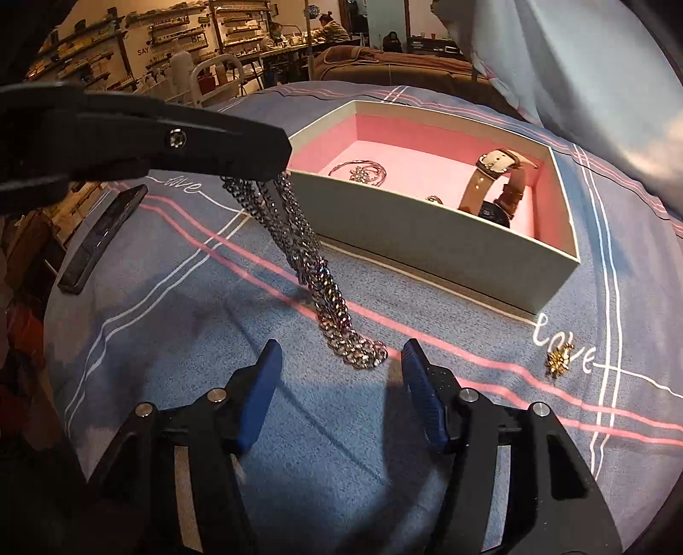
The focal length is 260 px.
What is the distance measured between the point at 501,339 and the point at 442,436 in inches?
3.25

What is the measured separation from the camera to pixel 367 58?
2.797 feet

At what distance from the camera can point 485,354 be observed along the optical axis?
11.7 cm

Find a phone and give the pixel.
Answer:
(103, 235)

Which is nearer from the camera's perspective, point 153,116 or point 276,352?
point 153,116

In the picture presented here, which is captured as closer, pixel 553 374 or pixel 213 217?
pixel 553 374

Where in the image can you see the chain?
[307, 261]

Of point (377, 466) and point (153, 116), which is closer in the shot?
point (153, 116)

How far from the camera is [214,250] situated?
0.599 ft

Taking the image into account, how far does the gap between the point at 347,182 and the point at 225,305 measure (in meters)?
0.103

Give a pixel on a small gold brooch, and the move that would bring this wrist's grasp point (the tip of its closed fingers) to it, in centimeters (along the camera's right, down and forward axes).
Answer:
[559, 359], offset (12.3, 1.1, -2.5)

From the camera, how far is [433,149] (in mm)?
226

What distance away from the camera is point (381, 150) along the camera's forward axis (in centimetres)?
24.1

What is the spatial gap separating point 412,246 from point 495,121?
298mm

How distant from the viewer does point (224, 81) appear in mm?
734

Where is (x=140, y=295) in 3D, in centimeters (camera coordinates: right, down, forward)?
(-15.3, 1.5, 15.7)

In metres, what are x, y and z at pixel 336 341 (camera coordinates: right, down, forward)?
(-0.002, 0.033, 0.130)

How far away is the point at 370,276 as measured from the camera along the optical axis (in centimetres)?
15.2

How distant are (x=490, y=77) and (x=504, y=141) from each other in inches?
13.00

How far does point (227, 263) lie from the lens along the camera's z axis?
173 millimetres
